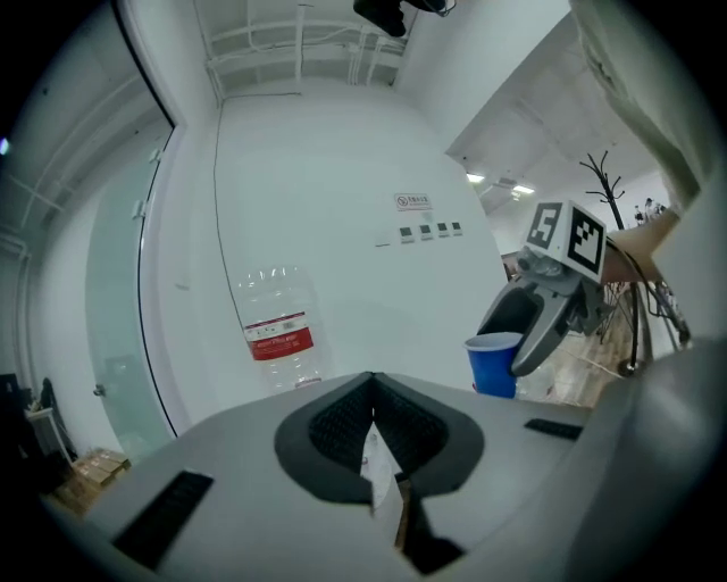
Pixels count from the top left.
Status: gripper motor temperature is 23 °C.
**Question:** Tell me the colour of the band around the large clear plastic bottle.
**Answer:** The band is mostly red, with some white.

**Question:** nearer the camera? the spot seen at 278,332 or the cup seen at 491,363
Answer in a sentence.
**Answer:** Between the spot seen at 278,332 and the cup seen at 491,363, the one that comes first in depth is the cup.

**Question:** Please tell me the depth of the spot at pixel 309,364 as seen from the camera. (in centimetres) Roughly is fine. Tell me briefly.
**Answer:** The depth of the spot at pixel 309,364 is 45cm.

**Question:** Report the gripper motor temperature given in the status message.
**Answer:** The gripper motor temperature is 23 °C.

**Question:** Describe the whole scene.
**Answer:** A fisheye view looks past a gripper's jaws into a white-walled indoor space. A large clear plastic bottle stands ahead, while a second gripper with black-and-white square markers holds a cup on the right. A frosted glass door is on the left, and a dark coat stand is in the background on the right.

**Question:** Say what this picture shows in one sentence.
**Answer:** It shows a gripper's view of a white room, with a large clear bottle ahead and another gripper holding a cup on the right.

